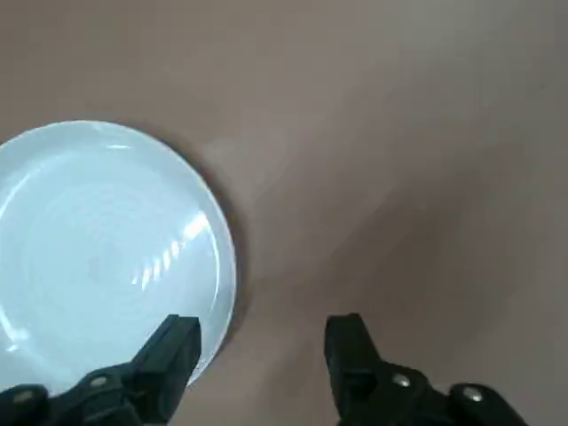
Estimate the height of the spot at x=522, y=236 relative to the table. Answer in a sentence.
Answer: It's 0.000 metres up.
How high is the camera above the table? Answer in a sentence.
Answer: It's 0.219 metres up.
